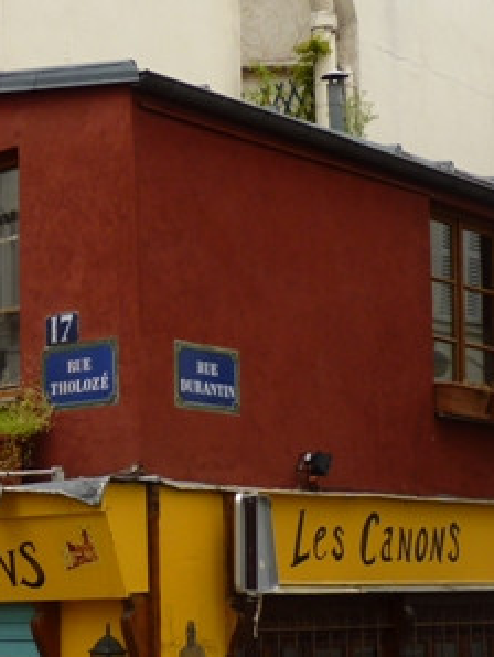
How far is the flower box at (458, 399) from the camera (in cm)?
1200.8
